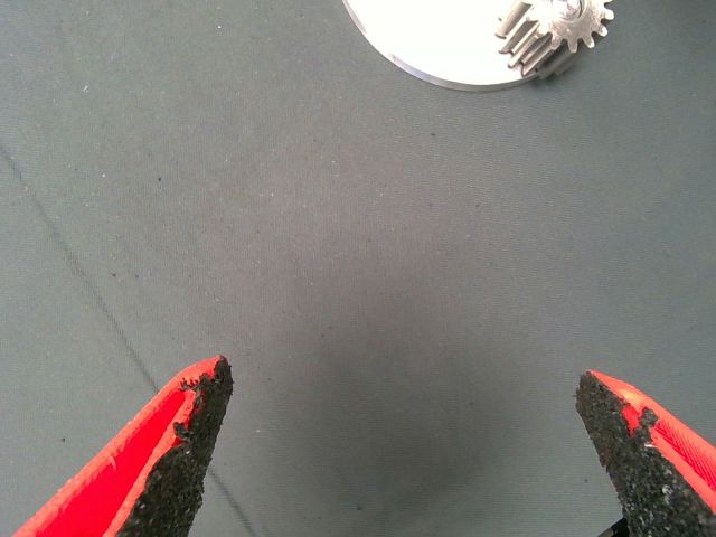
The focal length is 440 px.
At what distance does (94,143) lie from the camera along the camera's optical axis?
185 millimetres

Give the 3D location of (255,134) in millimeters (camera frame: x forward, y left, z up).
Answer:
(193, 49, 61)

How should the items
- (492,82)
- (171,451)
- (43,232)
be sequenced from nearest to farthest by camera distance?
(171,451) < (43,232) < (492,82)

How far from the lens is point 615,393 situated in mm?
86

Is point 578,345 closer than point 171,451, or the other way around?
point 171,451

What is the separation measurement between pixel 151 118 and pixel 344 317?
4.76 inches

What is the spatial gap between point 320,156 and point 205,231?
6.1 cm

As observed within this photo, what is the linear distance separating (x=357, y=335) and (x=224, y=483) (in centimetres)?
8.7

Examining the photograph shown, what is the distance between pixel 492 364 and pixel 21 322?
20.6 centimetres

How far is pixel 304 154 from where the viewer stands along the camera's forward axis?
195mm

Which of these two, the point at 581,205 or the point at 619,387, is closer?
the point at 619,387

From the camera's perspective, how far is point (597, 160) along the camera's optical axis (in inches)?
8.34

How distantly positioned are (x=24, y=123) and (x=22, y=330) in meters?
0.088

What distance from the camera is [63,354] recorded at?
0.182 metres

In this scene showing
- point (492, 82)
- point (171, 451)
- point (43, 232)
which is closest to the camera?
point (171, 451)

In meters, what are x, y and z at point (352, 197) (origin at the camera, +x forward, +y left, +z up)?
(0.197, 0.006, 0.034)

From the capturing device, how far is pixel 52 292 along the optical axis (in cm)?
18.2

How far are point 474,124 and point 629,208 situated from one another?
88 mm

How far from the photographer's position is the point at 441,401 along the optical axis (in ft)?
0.656

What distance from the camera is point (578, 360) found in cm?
20.9

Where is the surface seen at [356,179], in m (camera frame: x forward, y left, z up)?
(0.198, 0.004, 0.042)

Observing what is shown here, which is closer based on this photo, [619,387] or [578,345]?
[619,387]

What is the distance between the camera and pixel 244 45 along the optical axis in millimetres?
193
